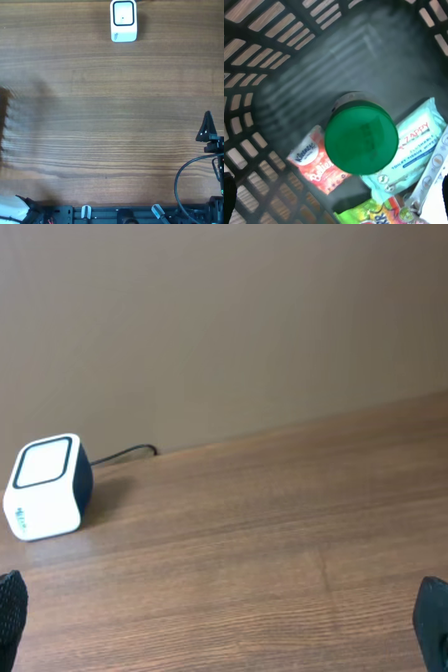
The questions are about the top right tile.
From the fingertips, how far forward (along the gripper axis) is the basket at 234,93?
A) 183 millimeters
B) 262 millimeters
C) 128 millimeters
C
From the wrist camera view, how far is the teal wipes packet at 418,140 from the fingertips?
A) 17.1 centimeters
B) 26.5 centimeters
A
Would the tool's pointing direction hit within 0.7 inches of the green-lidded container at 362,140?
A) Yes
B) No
B
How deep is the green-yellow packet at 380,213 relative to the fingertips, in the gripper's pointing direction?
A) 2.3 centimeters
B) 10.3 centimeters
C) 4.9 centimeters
B
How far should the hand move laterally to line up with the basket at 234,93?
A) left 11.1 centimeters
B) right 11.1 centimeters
A
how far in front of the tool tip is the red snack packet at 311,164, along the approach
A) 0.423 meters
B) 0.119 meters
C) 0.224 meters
B
